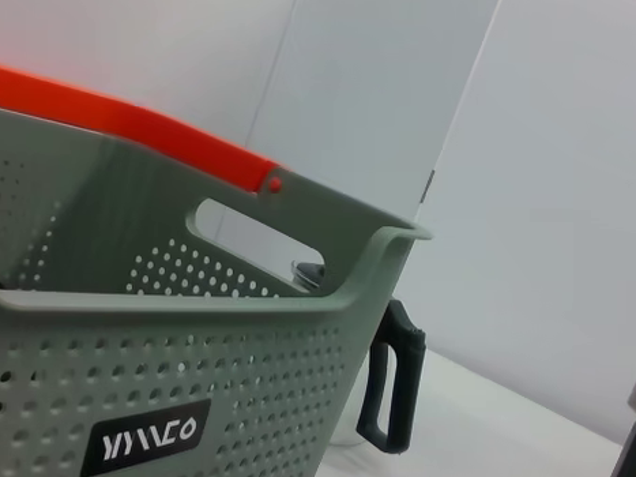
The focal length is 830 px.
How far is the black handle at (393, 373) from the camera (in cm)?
60.4
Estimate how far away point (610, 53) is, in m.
0.931
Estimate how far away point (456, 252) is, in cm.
102.2
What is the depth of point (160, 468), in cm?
31.7
